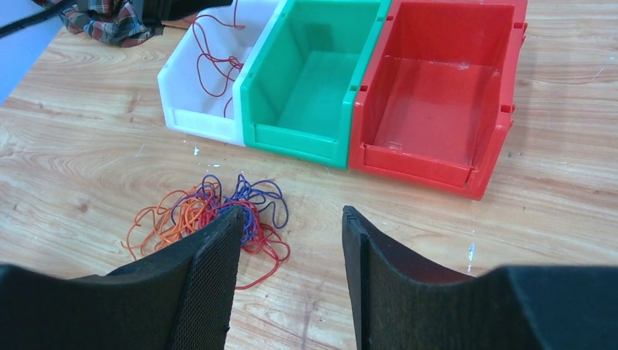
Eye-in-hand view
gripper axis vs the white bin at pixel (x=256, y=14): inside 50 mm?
no
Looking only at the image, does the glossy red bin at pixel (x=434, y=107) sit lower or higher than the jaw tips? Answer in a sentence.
The glossy red bin at pixel (x=434, y=107) is higher in the image.
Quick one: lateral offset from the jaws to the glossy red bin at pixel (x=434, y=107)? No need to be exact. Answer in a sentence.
The sideways correction needed to align the end effector with the glossy red bin at pixel (x=434, y=107) is 14 cm right.
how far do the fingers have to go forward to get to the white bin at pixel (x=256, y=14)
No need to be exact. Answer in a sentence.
Projected onto the approach axis, the distance from the fingertips to the white bin at pixel (x=256, y=14) comes to 33 cm.
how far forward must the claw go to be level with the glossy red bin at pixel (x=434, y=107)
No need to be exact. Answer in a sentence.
In the pointing direction, the distance still to close between the jaws and the glossy red bin at pixel (x=434, y=107) is 19 cm.
